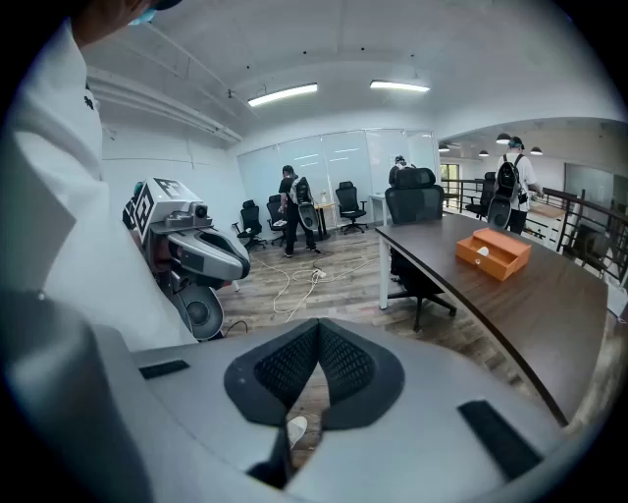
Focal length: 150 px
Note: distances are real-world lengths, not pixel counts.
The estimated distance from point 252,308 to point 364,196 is 3.56 m.
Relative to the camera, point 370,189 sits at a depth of 3.61 m.
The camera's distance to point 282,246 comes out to 3.53 m.
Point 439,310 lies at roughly 1.10 m from the camera.
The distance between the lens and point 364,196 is 3.68 m.
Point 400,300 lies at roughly 1.38 m from the camera.
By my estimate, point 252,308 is 1.68 m from the camera.
